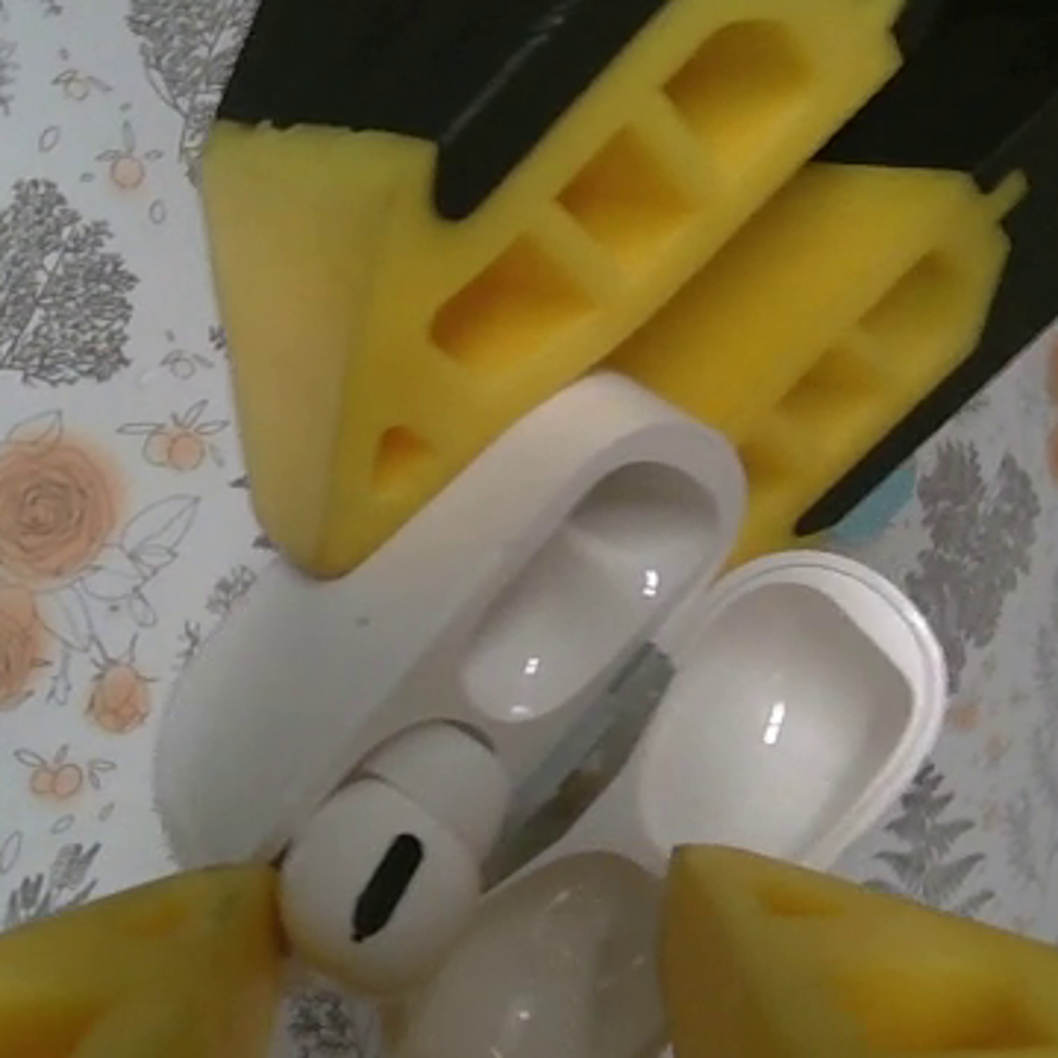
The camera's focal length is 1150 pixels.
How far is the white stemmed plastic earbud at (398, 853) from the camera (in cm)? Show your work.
Physical size ≈ 2.1 cm
Edges: (320, 971), (475, 739)
Size in the image = √((475 − 320)² + (971 − 739)²) = 279 px
Distance = focal length × physical size ÷ size in the image = 1150 × 2.1 ÷ 279 = 8.7 cm
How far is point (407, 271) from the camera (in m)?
0.082
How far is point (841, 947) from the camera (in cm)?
7.3
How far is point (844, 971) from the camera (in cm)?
7.0
